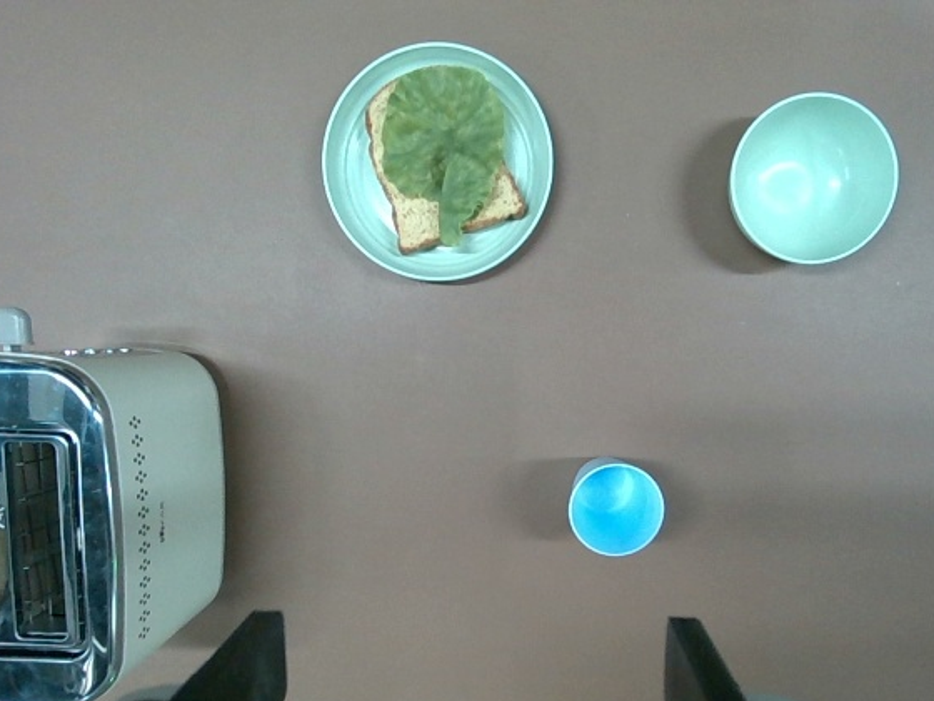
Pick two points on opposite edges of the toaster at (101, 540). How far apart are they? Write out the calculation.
Physical span ≈ 25.2 cm
Opposite edges: (101, 347), (101, 693)
Span in pixels = 693 - 347 = 346 px
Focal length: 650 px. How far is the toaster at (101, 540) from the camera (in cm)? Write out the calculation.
Distance from the camera = focal length × physical span / span in pixels = 650 × 25.2 / 346 = 47.3 cm
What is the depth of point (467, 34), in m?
0.562
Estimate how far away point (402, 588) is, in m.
0.625
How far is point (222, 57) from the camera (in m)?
0.568
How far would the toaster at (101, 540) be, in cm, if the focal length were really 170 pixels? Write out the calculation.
Distance from the camera = focal length × physical span / span in pixels = 170 × 25.2 / 346 = 12.4 cm
